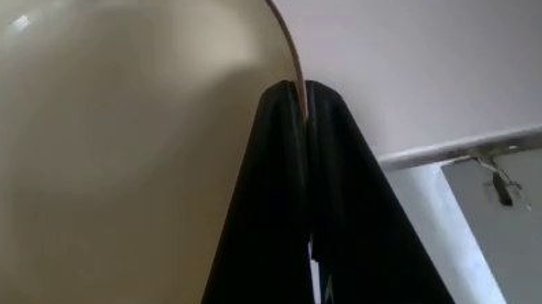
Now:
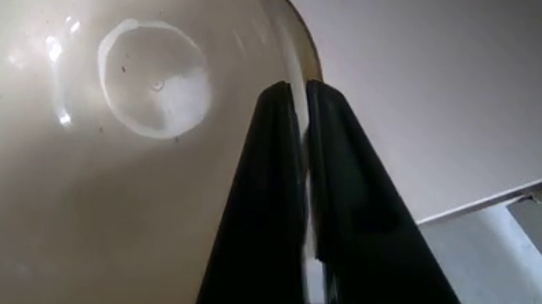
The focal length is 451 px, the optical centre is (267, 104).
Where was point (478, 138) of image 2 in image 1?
[476, 71]
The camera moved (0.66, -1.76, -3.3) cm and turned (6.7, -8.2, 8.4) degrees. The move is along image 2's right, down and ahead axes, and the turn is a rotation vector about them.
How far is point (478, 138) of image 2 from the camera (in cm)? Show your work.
Same point in image 1: (476, 71)
Lens distortion: small
Corrected for the turn = (476, 71) rotated by (-6.7, 8.2, -8.4) degrees = (555, 86)
Parallax in x = 555 - 478 = 77 px
Pixels from centre = 555 - 267 = 288 px
Depth = (focal length * move right - pixels from centre * move ahead) / parallax = (451 * 0.66 - 288 * (-3.3)) / 77 = (297.66 - (-950.4)) / 77 = 1248.06 / 77 = 16.2 cm
